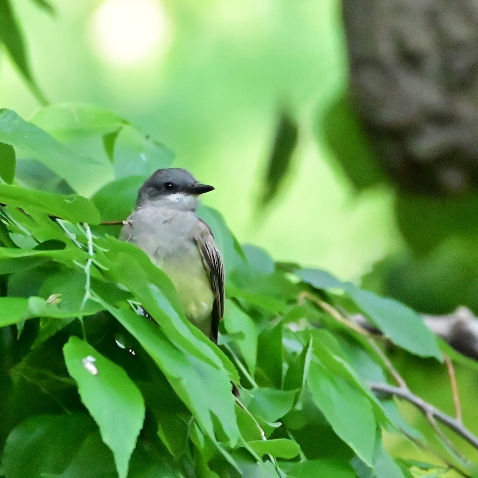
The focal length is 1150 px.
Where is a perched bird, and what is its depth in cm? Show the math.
Position in the image: (180, 243)
Edges: (154, 173), (216, 342)
Apparent size = sqrt((216 - 154)^2 + (342 - 173)^2) = 180 px
Physical size ≈ 10.6 cm
Depth = focal length * physical size / apparent size = 1150 * 10.6 / 180 = 67.7 cm
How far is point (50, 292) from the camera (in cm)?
47.3
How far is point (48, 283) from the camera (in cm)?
47.6
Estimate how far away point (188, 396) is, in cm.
44.9
